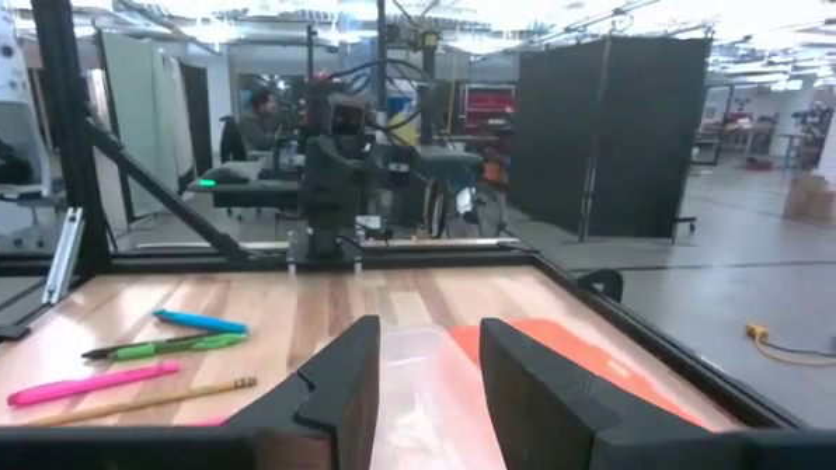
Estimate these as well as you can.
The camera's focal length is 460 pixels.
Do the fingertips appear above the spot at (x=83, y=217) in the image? No.
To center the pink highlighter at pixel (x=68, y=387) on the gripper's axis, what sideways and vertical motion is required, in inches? You'd move 12.0 in left and 8.0 in down.
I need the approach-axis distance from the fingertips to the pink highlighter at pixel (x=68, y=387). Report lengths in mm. 248 mm from the fingertips.
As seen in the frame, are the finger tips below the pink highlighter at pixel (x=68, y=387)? No.
